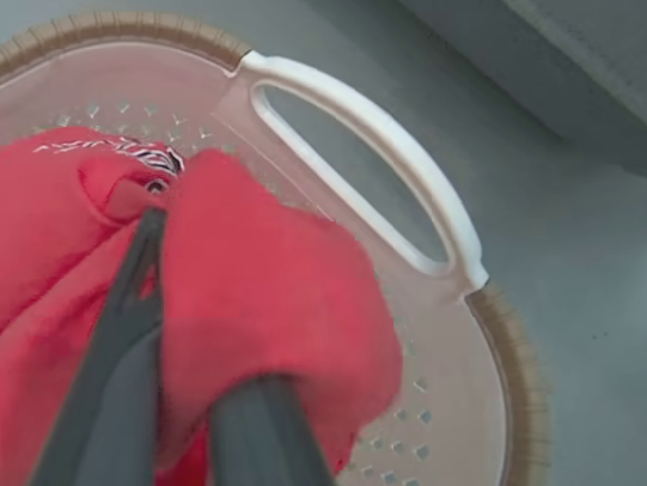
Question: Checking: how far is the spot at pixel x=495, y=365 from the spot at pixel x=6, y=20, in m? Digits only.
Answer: 0.348

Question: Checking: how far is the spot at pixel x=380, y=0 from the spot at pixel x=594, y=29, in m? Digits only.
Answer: 0.187

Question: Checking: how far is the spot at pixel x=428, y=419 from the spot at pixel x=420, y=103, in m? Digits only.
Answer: 0.246

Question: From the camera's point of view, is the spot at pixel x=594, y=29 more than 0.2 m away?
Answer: Yes.

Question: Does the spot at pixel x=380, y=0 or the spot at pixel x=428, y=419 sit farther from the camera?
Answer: spot at pixel x=380, y=0

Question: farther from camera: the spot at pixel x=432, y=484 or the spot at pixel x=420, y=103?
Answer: spot at pixel x=420, y=103

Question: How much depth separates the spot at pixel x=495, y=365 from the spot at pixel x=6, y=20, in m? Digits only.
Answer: 0.104

